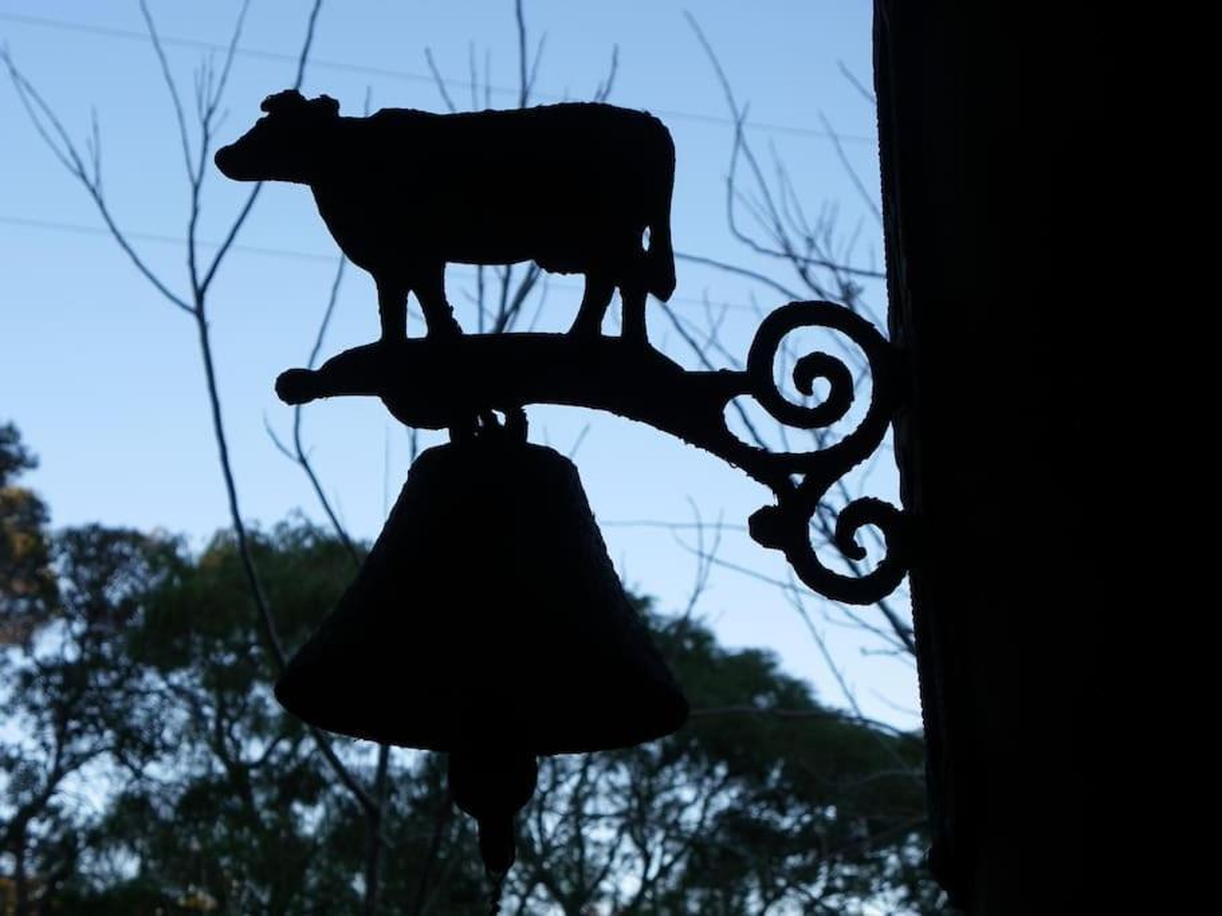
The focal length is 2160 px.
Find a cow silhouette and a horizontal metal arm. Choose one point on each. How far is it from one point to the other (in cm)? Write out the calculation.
Cow silhouette: pixel (478, 195), depth ≈ 61.8 cm
Horizontal metal arm: pixel (657, 404), depth ≈ 59.4 cm
Difference across the image ≈ 7.9 cm
Depth difference = 61.8 - 59.4 = 2.4 cm
Straight-line distance = √(difference across the image² + depth difference²) = √(7.9² + 2.4²) = 8.3 cm
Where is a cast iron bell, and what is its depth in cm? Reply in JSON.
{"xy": [486, 635], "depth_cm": 58.1}
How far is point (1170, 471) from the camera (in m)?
0.487
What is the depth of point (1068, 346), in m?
0.518
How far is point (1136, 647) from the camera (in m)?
0.482
